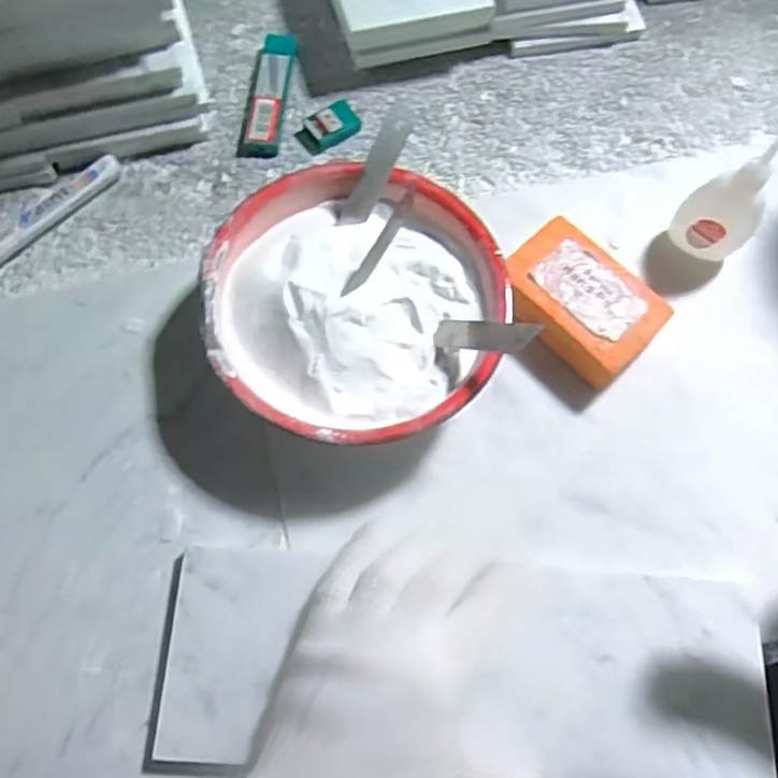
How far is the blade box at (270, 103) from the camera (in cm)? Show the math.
Edge pixels: (279, 34), (257, 157)
Actual size: about 8.9 cm
Size in pixels = sqrt((279 - 257)^2 + (157 - 34)^2) = 125 px
Focal length: about 710 px
Distance from the camera = focal length * actual size / size in pixels = 710 * 8.9 / 125 = 50.6 cm
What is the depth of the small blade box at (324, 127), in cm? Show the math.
Edge pixels: (300, 143), (354, 111)
Actual size: about 4.4 cm
Size in pixels = sqrt((354 - 300)^2 + (143 - 111)^2) = 63 px
Distance from the camera = focal length * actual size / size in pixels = 710 * 4.4 / 63 = 49.6 cm
